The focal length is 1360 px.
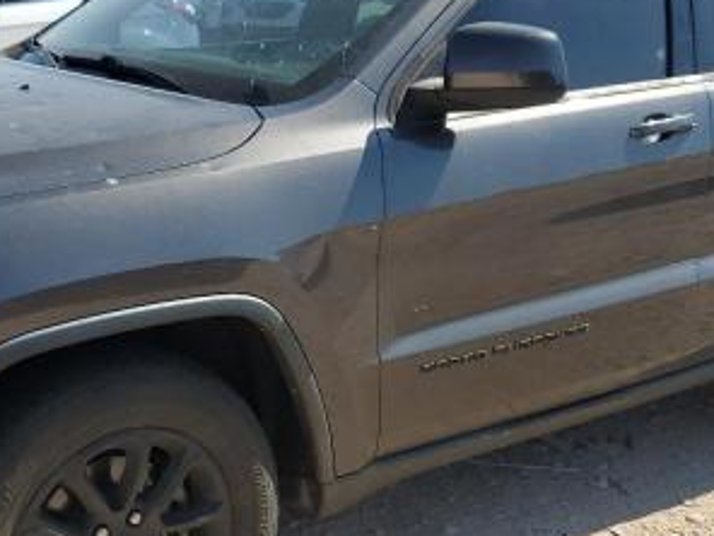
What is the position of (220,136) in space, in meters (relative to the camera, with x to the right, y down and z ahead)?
(-0.31, -0.29, 3.02)

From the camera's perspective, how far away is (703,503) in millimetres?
4455

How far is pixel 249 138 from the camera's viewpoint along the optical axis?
304cm

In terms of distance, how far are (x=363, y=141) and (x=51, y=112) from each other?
0.73m

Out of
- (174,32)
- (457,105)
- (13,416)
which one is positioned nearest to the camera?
(13,416)

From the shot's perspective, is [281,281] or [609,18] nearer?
[281,281]

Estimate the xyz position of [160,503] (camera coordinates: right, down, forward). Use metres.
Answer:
(-0.43, 0.52, 2.96)

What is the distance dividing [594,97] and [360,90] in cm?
78

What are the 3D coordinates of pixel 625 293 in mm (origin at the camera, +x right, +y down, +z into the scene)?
(737, 70, 3777)

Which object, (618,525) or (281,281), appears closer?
(281,281)

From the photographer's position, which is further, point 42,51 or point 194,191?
point 42,51

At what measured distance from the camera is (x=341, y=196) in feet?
10.2

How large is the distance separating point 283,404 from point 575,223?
37.7 inches

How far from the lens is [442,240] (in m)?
3.29

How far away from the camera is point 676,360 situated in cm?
407

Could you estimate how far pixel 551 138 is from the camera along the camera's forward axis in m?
3.54

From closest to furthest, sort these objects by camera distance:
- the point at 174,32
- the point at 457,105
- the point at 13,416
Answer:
the point at 13,416 → the point at 457,105 → the point at 174,32

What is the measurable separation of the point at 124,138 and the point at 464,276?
3.05 feet

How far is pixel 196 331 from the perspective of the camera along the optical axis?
309 centimetres

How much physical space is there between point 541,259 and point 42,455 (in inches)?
56.5

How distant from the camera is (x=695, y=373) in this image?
13.6 ft

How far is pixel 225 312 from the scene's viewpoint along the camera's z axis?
2.90 m

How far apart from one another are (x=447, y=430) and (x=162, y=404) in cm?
90
